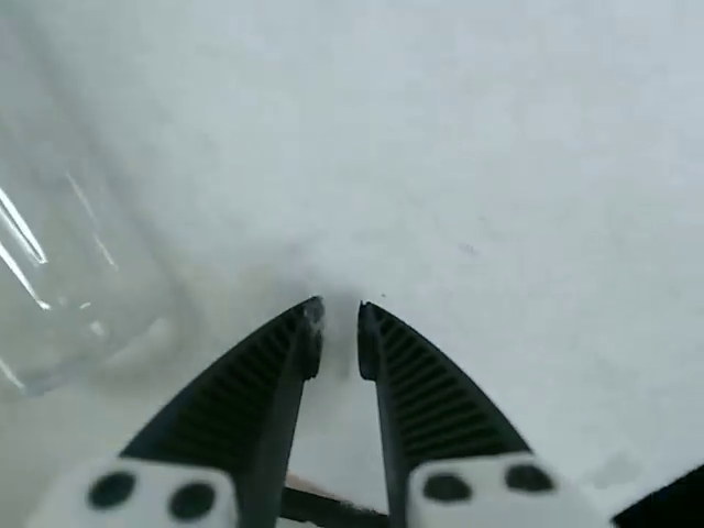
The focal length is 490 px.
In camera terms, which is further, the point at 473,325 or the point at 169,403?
the point at 473,325

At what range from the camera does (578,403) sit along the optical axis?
5.79 inches

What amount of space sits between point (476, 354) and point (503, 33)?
0.083 m

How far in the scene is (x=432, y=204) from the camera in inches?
4.99

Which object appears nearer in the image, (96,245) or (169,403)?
(169,403)

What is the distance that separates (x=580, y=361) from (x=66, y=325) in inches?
5.80

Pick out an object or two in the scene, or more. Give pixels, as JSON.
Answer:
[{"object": "see-through bottle wall", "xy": [66, 286]}]

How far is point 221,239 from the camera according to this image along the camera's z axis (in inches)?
5.21

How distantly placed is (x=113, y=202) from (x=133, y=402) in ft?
0.207

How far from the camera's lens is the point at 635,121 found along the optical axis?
0.118m

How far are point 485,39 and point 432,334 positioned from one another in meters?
0.077

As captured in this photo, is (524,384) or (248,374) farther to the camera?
(524,384)

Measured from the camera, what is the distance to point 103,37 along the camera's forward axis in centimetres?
11.6

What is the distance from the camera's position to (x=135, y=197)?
0.129 metres

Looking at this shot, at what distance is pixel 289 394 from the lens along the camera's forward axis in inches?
4.40

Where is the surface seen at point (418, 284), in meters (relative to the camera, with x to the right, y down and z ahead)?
(0.015, 0.005, 0.135)

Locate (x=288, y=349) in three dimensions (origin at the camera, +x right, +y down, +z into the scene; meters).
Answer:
(-0.017, 0.020, 0.115)

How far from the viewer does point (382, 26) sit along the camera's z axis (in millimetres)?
113
